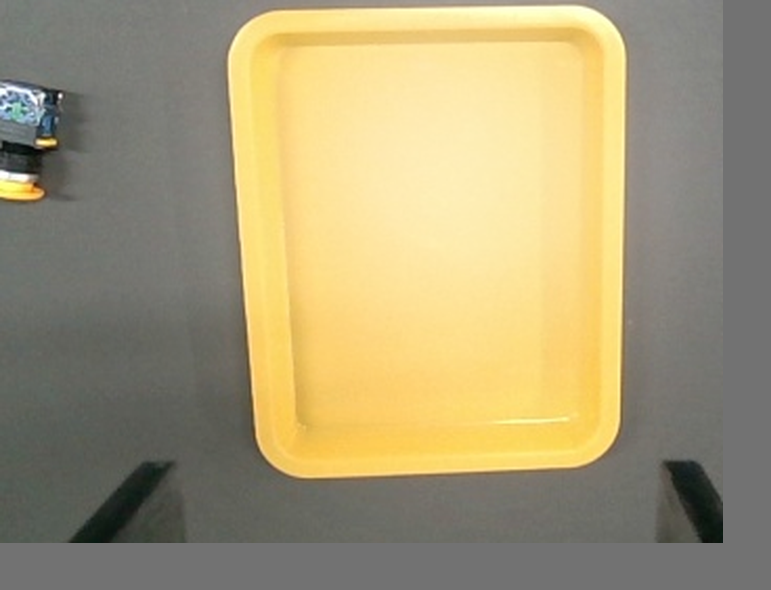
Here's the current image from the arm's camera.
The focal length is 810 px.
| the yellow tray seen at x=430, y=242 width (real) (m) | 0.266 |
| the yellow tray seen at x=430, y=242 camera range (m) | 0.590 |
